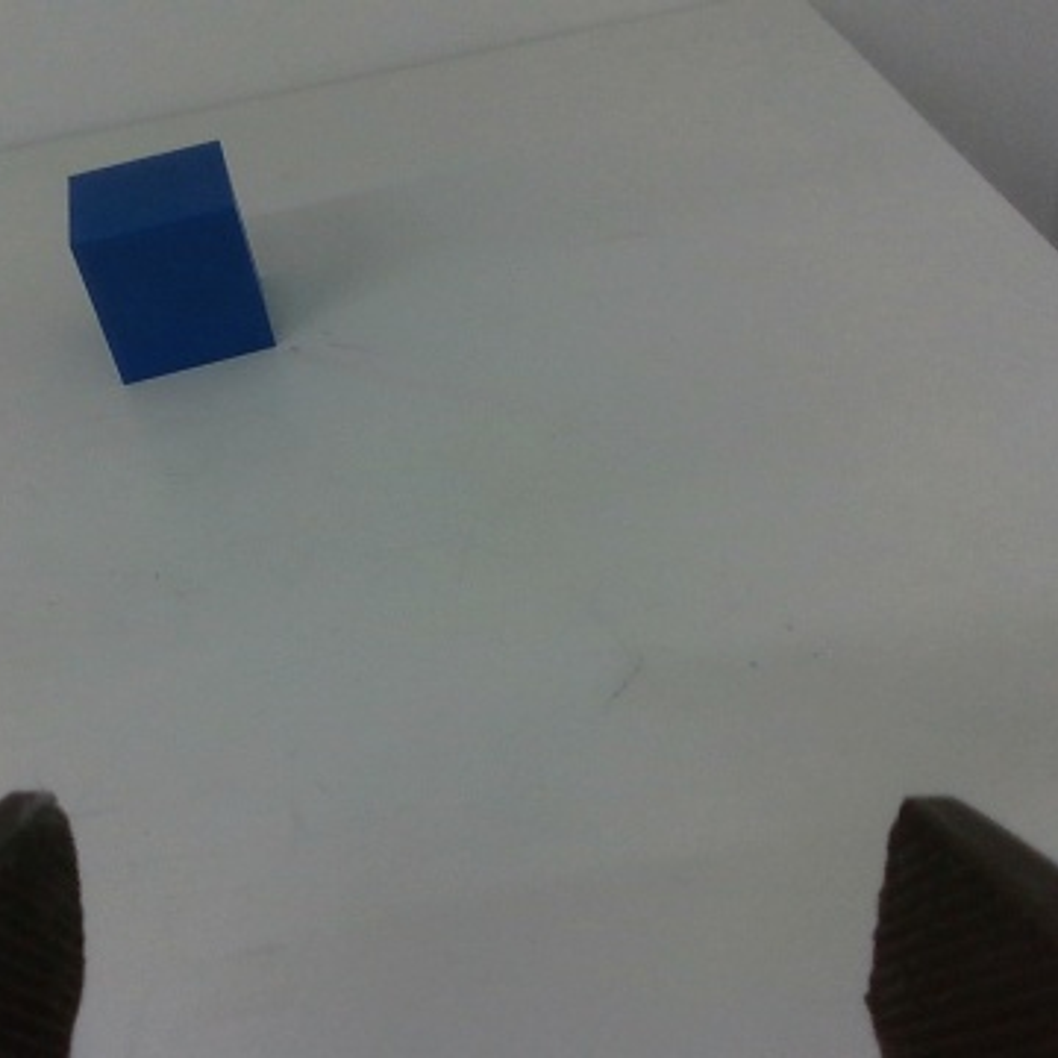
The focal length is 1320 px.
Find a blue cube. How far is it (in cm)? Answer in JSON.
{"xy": [168, 263], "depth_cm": 41.0}
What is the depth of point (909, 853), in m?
0.11
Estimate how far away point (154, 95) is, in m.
0.60
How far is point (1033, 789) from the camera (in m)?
0.26
